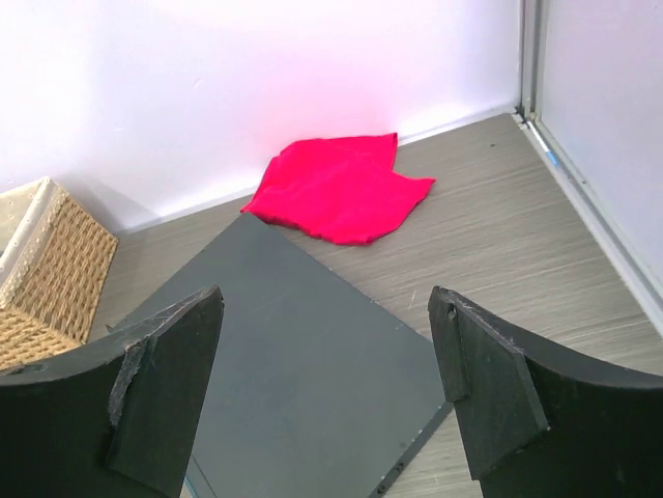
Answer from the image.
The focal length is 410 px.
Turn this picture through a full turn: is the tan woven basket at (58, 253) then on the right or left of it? left
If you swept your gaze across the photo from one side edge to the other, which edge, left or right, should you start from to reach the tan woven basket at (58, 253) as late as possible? right
